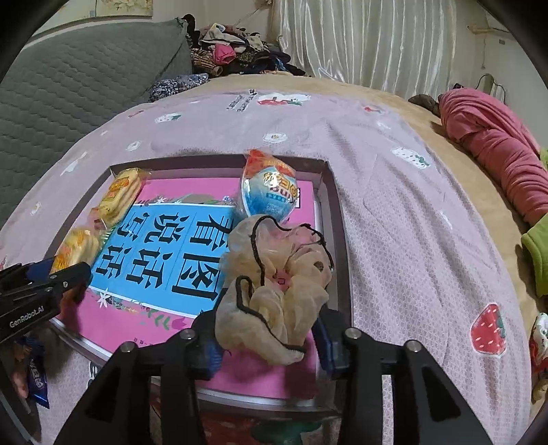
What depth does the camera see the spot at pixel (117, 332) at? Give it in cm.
about 12.2 centimeters
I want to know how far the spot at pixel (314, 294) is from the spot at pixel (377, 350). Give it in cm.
about 3.9 centimeters
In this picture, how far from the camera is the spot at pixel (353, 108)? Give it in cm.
about 45.8 centimeters
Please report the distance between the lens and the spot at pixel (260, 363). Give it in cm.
about 11.6 centimeters
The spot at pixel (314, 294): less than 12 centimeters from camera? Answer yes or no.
yes
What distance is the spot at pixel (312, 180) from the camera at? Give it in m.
about 0.226 meters
